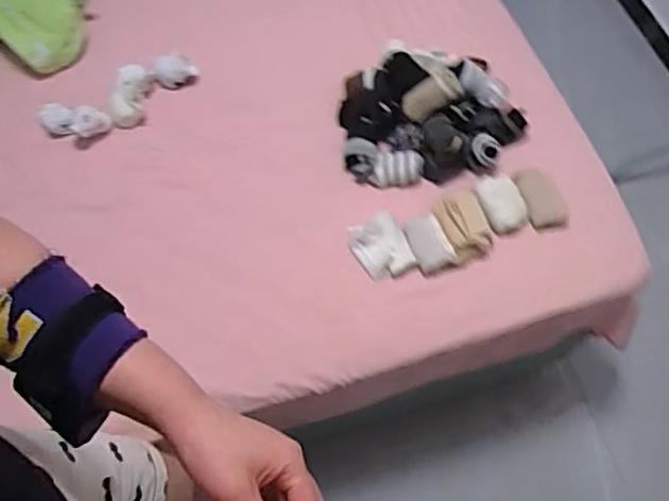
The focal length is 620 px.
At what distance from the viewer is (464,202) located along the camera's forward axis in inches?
42.49

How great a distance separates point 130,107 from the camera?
1.166 metres

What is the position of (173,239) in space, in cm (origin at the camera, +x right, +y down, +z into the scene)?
(-27.5, -1.9, 105.8)

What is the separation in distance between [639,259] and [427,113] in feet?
1.452

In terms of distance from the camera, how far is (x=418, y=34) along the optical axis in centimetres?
134.1

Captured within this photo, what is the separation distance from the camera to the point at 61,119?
1.149 m

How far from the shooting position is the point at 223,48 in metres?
1.298

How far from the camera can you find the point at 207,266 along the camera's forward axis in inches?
40.52

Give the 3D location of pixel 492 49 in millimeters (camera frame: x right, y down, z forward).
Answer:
(331, -423, 1299)

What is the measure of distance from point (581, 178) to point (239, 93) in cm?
66.9

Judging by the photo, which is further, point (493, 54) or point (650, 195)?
point (650, 195)

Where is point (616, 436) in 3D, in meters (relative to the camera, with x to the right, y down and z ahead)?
(0.837, 0.553, 1.835)

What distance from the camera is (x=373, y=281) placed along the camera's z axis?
1033 mm

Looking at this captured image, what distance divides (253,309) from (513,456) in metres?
1.003

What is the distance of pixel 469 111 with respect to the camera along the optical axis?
3.601 feet

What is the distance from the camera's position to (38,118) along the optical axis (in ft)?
3.790

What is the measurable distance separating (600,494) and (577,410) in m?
0.209

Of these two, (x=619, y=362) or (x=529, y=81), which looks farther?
(x=619, y=362)

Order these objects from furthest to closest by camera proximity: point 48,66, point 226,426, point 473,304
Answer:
point 48,66
point 473,304
point 226,426

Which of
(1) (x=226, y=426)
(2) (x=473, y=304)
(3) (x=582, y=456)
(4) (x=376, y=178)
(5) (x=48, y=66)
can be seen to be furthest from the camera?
(3) (x=582, y=456)

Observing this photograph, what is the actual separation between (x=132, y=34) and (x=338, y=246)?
68.4 cm

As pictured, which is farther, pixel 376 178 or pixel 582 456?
pixel 582 456

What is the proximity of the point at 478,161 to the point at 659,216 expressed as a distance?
3.408 feet
